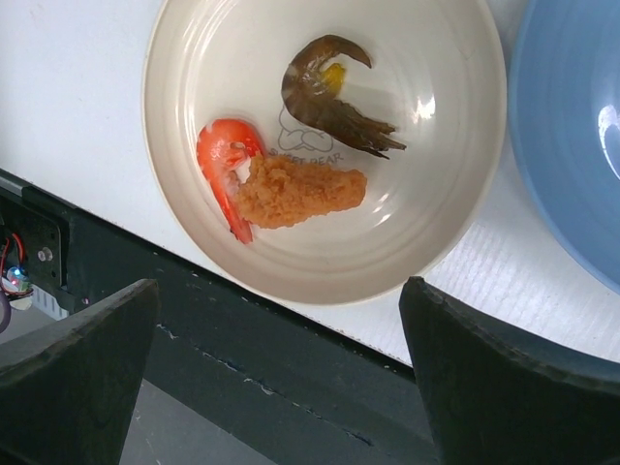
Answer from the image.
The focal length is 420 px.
Which edge should a side-to-side scan start from, right or left, if the dark brown shrimp @ (323, 92) is meant to come ahead of the red shrimp @ (224, 160)?
=> right
Should the operator aim the camera further left or right to push the bowl @ (193, 58) out of the frame sooner?
=> right
If the dark brown shrimp @ (323, 92) were nudged slightly to the left from the camera's view, would the dark brown shrimp @ (323, 92) and the red shrimp @ (224, 160) end up further apart or closer together?
=> closer together
Going by the picture, should the bowl @ (193, 58) be shifted left or right to make it less off-centre?
=> right
